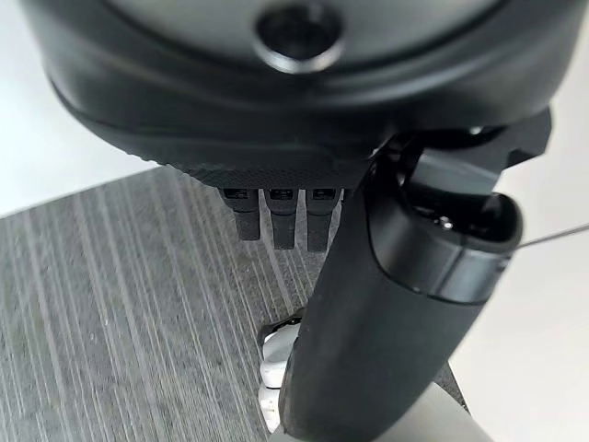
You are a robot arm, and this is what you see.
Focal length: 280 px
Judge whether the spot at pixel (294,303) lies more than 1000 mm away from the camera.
no

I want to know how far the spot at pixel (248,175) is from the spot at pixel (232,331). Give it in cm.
approximately 52 cm

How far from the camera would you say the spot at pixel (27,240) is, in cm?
approximately 55 cm

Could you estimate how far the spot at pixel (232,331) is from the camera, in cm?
approximately 53 cm

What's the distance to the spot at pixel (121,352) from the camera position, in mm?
approximately 519 mm

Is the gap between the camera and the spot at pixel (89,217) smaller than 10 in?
no

